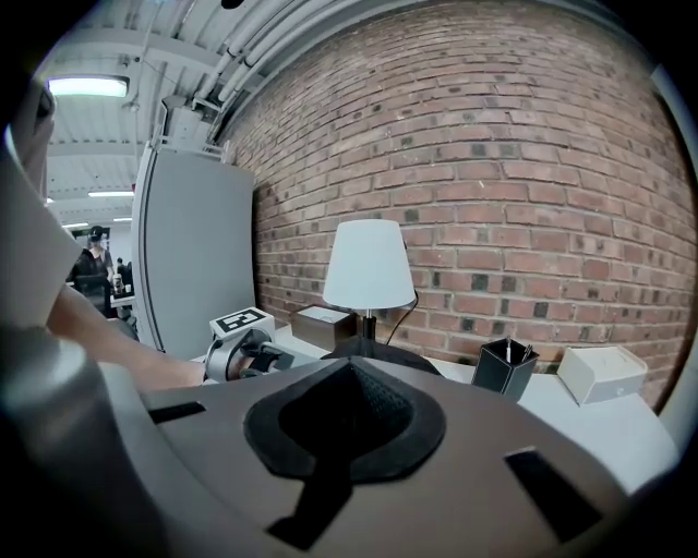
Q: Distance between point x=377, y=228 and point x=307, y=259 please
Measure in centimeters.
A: about 42.4 centimeters
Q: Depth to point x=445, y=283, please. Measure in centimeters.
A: about 40.2 centimeters
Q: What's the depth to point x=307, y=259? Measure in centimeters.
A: about 66.0 centimeters
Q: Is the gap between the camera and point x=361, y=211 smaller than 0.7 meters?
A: yes
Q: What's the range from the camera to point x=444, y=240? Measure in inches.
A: about 15.4 inches
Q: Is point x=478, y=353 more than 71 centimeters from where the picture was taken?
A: no
